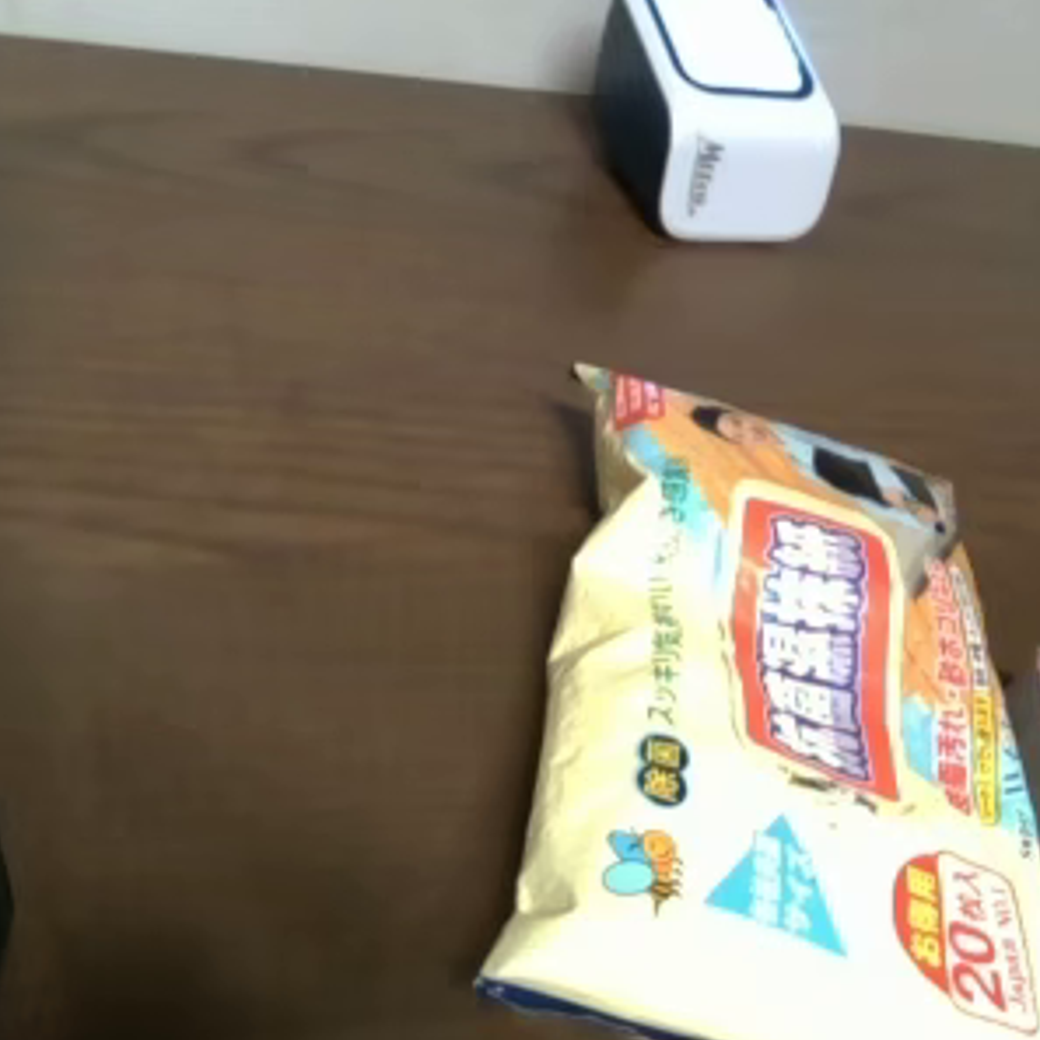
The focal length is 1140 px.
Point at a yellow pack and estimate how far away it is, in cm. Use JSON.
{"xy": [779, 880], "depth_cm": 23.7}
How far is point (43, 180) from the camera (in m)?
0.44
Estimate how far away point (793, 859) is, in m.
0.24
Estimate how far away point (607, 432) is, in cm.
33.7
